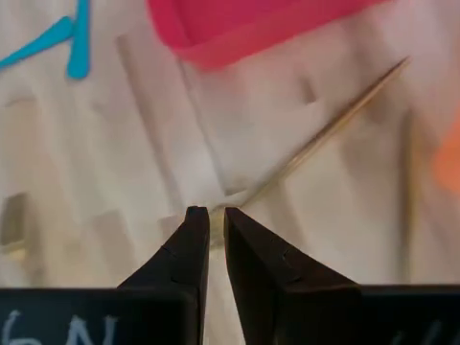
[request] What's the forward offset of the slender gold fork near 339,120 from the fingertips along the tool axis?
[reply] About 125mm, forward only.
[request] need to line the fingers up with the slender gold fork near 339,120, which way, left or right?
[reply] From what I can see, right.
